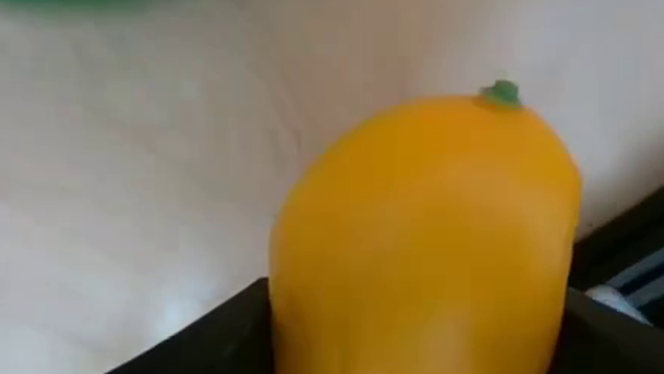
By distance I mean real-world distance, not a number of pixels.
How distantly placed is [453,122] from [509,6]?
0.06 m

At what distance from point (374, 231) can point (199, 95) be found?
3.11 inches

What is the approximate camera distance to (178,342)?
0.07m

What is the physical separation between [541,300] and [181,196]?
4.40 inches

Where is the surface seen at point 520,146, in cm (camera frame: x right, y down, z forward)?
(3.1, -0.7, 8.0)

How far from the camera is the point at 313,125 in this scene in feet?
0.47

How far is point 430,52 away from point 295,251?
0.07 m

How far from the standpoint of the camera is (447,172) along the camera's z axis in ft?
0.25

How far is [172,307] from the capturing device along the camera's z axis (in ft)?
0.60

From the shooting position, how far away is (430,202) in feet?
0.24

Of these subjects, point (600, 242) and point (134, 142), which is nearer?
point (134, 142)

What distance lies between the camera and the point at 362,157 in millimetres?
81

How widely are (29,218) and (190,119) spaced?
0.06m

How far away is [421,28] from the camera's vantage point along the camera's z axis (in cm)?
12.7

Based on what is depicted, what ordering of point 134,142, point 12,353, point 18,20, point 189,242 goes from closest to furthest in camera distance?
point 18,20
point 134,142
point 189,242
point 12,353

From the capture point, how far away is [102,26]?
0.402 feet

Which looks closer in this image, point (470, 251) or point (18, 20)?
point (470, 251)

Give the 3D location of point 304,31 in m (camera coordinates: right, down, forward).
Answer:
(-0.007, -0.039, 0.126)

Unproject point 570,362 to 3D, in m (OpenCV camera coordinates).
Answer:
(0.041, 0.030, 0.081)

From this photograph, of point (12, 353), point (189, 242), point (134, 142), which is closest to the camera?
point (134, 142)

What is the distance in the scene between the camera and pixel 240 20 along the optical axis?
0.12 metres

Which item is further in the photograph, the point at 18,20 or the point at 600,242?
the point at 600,242

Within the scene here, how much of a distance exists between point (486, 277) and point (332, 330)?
0.03 metres
